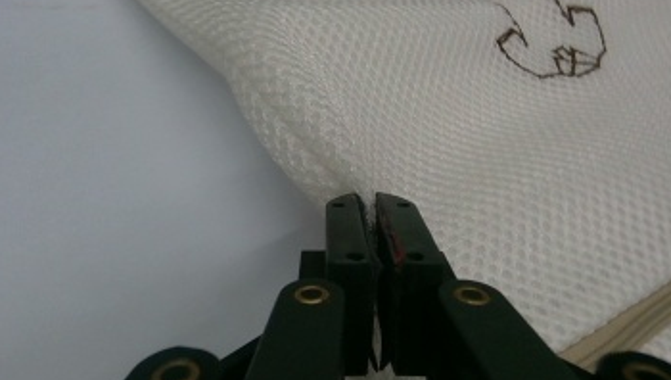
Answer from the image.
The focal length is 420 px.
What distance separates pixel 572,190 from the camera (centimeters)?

15.4 centimeters.

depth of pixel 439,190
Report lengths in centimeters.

14.8 centimeters.

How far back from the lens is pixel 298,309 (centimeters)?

6.7 centimeters.

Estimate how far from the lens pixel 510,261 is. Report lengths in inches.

5.0 inches.

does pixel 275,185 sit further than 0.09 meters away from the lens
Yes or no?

Yes.

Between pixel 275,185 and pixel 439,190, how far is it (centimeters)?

6.0 centimeters.

